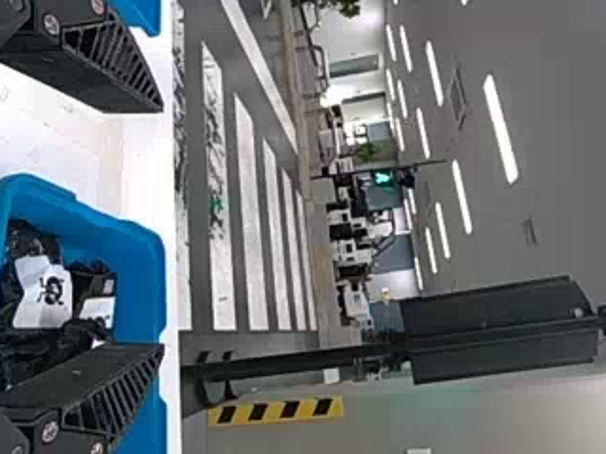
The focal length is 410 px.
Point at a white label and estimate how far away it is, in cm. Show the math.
Location: (46, 305)
Edge pixels: (42, 256), (42, 328)
Size in pixels = 328 − 256 = 72 px
Actual size ≈ 6.3 cm
Distance = focal length × actual size ÷ size in pixels = 410 × 6.3 ÷ 72 = 35.9 cm
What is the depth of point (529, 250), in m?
4.31
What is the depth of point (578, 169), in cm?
313.3
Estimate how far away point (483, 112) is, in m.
5.05
